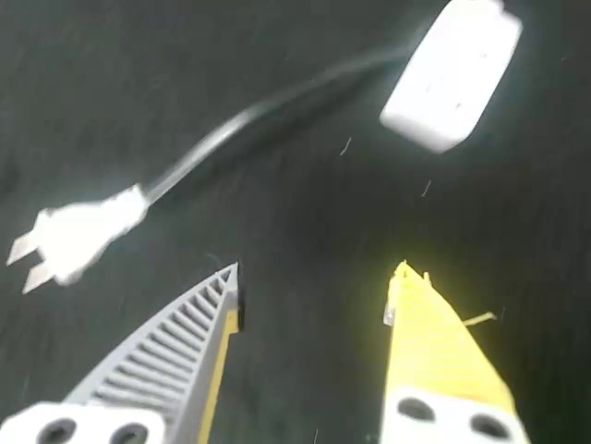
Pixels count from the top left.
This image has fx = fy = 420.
What's the camera's distance to the plug located at column 78, row 236 (m)?

It's 0.169 m away.

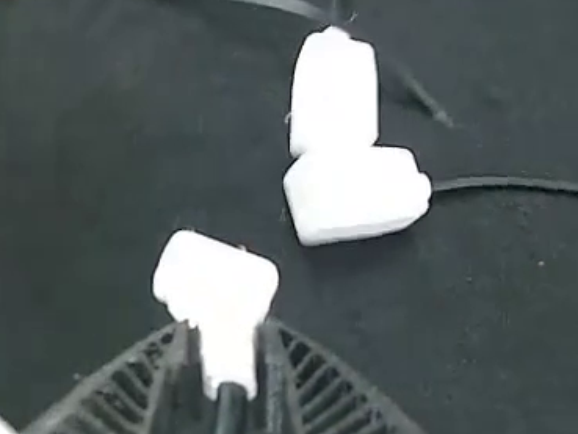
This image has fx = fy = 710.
What's the camera's distance to the white block socket located at column 354, row 195 (m)?

It's 0.256 m away.

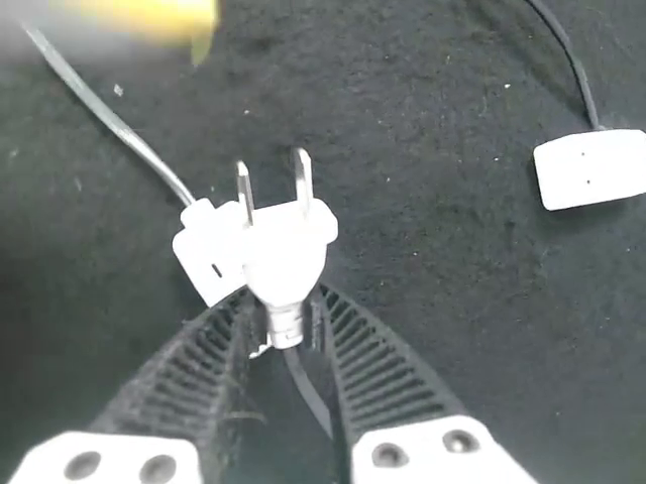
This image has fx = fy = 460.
What's the camera's distance to the outlet socket located at column 590, row 165 (m)?

It's 0.193 m away.

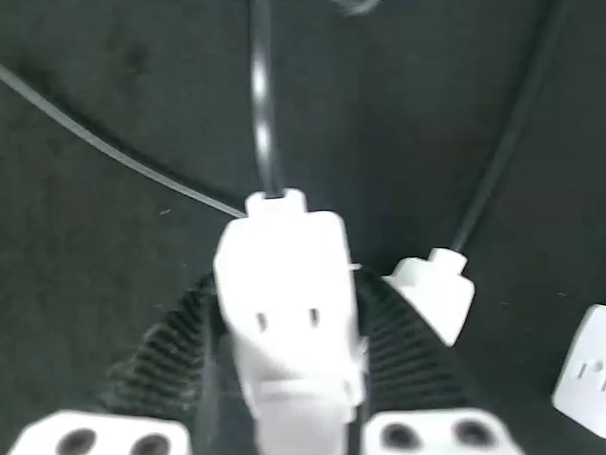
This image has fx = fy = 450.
What's the camera's distance to the socket located at column 280, row 249 (m)?

It's 0.108 m away.

